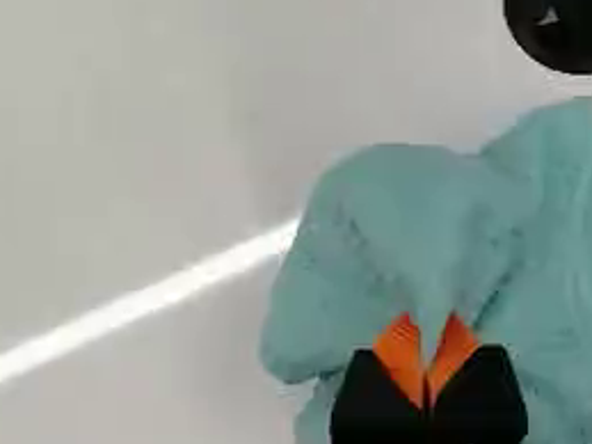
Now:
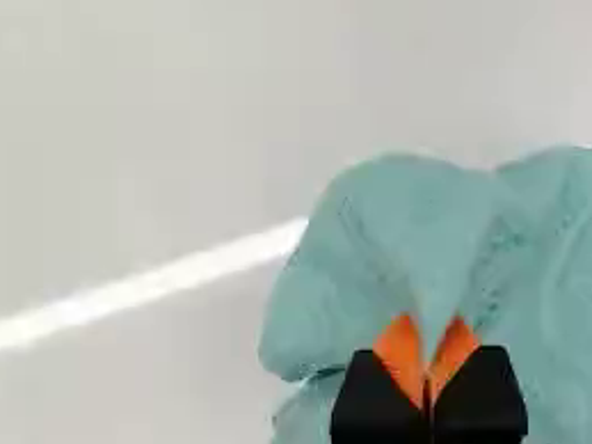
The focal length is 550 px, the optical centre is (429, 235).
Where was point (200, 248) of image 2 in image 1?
[72, 300]
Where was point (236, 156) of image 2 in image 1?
[103, 199]
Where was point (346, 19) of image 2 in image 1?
[209, 40]
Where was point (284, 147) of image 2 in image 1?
[153, 184]
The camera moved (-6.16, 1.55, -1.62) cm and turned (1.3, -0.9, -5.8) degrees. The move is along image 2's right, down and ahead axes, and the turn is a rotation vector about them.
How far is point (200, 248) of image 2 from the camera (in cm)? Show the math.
In image 1: (72, 300)
Lens distortion: small
With the camera's turn undone = (72, 300) rotated by (-1.3, 0.9, 5.8) degrees = (78, 276)
Parallax in x = 78 - 200 = -122 px
Pixels from centre = 78 - 429 = -351 px
Depth = (focal length * move right - pixels from centre * move ahead) / parallax = (550 * (-6.16) - (-351) * (-1.62)) / (-122) = (-3388 - 568.62) / (-122) = -3956.62 / (-122) = 32.4 cm
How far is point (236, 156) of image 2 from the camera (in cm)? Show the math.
In image 1: (103, 199)
Lens distortion: small
With the camera's turn undone = (103, 199) rotated by (-1.3, 0.9, 5.8) degrees = (120, 180)
Parallax in x = 120 - 236 = -116 px
Pixels from centre = 120 - 429 = -309 px
Depth = (focal length * move right - pixels from centre * move ahead) / parallax = (550 * (-6.16) - (-309) * (-1.62)) / (-116) = (-3388 - 500.58) / (-116) = -3888.58 / (-116) = 33.5 cm
